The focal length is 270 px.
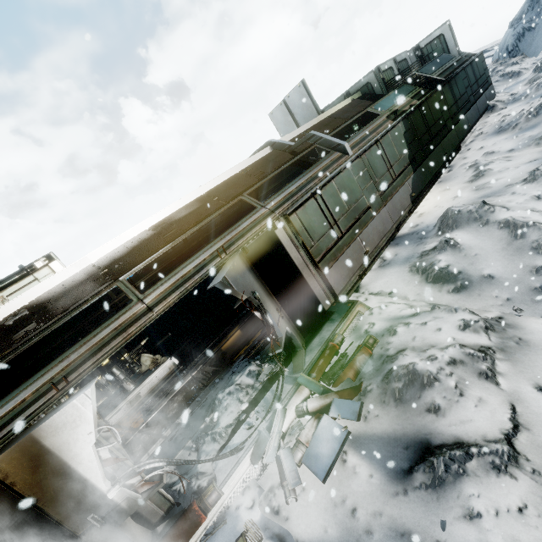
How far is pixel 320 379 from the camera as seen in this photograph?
17.9 ft

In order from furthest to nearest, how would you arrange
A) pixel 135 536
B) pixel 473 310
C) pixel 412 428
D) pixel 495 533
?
pixel 473 310 > pixel 135 536 > pixel 412 428 > pixel 495 533

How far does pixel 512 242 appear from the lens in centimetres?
574

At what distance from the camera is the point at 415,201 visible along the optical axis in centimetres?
978

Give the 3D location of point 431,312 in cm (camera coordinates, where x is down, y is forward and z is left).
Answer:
(78, 504, -298)

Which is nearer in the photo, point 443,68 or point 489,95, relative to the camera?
point 443,68

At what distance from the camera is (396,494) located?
337 centimetres

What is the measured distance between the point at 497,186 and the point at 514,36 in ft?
89.7

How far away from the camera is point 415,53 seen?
15.2 m

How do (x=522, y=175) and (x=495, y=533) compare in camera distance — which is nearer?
(x=495, y=533)

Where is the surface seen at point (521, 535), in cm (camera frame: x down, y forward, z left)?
(250, 256, -237)

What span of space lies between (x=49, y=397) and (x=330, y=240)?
6425 millimetres

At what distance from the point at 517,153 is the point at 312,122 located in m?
7.49

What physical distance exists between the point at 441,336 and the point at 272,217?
14.0 ft

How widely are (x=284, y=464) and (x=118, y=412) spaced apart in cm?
820

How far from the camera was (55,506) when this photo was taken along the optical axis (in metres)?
3.62

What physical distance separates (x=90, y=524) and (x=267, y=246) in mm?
5386

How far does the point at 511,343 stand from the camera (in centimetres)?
422

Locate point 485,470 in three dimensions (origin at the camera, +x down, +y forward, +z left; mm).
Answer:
(2175, 2955, -2341)

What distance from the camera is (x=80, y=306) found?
5.05 m

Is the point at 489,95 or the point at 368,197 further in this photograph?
the point at 489,95

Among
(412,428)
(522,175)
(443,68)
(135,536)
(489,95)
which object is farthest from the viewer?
(489,95)

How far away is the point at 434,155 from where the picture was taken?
10.9 meters
